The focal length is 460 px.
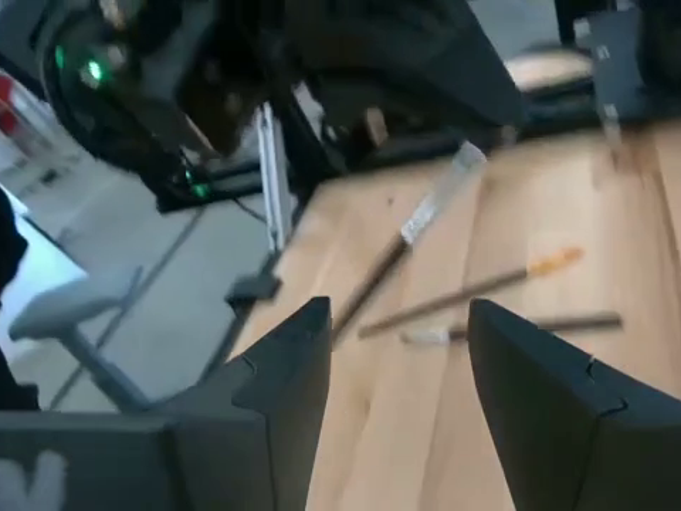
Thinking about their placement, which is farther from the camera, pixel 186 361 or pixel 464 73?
pixel 186 361

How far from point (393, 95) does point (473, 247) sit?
0.707 ft

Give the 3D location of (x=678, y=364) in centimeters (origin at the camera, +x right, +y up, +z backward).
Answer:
(17.8, -5.7, -23.0)

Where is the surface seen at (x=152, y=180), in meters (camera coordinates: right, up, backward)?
(-0.253, 0.101, -0.633)

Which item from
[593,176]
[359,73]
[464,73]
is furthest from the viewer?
[593,176]

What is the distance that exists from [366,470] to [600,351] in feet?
0.50

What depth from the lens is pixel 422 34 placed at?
14.8 centimetres

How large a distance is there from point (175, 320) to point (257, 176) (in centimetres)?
159.5

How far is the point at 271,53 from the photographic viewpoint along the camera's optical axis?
0.18 m

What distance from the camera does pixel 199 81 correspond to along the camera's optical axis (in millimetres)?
167

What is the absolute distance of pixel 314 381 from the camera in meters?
0.09

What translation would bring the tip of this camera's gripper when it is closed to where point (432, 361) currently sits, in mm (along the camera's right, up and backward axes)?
(45, -51, -193)

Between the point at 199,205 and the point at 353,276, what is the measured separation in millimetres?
336

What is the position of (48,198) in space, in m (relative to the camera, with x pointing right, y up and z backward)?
(-2.217, 0.438, -3.593)

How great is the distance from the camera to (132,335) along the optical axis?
82.42 inches

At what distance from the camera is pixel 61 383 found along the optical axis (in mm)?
1915

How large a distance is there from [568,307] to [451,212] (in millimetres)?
145

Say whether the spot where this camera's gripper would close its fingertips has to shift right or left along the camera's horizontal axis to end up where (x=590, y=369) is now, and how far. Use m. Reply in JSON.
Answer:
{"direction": "right", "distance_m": 0.022}

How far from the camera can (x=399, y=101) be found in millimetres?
167

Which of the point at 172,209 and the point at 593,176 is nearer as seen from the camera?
the point at 593,176

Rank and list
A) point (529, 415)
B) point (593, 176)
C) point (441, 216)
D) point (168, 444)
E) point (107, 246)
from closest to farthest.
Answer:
point (168, 444) < point (529, 415) < point (593, 176) < point (441, 216) < point (107, 246)

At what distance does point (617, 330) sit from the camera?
0.844 ft

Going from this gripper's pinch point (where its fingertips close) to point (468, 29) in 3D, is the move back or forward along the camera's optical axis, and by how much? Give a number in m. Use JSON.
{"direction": "forward", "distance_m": 0.038}

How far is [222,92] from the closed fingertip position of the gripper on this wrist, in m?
0.12

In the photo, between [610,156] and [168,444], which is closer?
[168,444]

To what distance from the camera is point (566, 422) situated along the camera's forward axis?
0.207 feet

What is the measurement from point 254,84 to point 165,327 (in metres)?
2.00
